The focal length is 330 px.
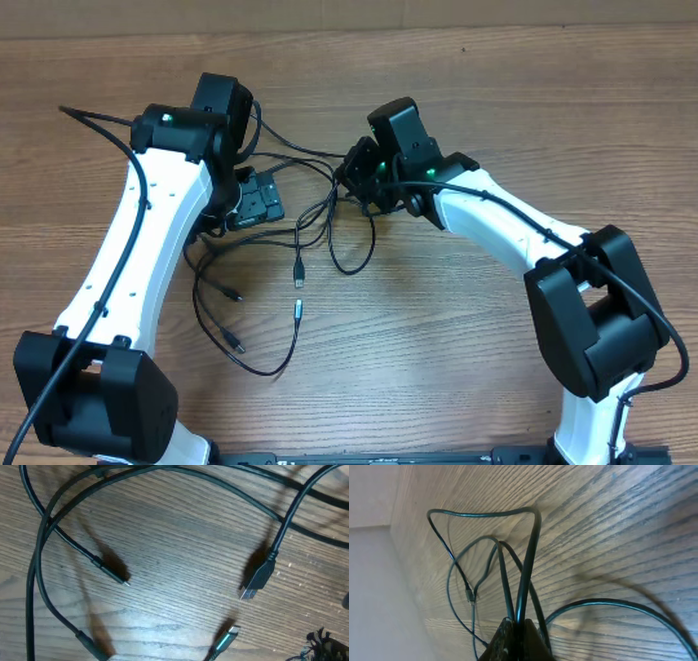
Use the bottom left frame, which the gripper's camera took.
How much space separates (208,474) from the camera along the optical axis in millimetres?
224

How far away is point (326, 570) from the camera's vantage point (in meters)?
0.254

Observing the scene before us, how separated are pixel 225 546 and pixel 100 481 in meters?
0.103

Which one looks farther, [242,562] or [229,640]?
[229,640]

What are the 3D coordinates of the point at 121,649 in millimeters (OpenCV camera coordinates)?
(-47, 75, 290)

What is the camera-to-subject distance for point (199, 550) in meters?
0.249

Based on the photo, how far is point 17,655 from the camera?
29.5 centimetres

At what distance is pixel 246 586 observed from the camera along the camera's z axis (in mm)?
254

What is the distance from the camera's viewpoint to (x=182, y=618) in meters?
0.275

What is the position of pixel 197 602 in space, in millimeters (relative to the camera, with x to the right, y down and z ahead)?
(18, 31, 268)

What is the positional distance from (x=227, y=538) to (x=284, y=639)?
10.5cm

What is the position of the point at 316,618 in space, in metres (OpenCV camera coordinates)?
(0.115, 0.044, 0.273)

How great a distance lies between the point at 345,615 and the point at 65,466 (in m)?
0.246

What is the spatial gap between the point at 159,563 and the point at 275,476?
0.346ft

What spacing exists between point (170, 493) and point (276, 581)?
10.8 centimetres

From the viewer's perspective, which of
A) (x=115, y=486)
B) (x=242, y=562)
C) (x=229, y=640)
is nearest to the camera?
(x=115, y=486)

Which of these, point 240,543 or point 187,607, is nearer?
point 240,543

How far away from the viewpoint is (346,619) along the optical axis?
273 mm

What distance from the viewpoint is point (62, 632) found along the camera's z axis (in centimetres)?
28.3

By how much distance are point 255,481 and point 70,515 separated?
0.136m

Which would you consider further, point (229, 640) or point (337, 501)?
point (229, 640)

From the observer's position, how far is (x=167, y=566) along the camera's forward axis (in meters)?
0.254

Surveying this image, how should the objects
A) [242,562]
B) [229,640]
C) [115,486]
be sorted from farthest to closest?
[229,640] → [242,562] → [115,486]
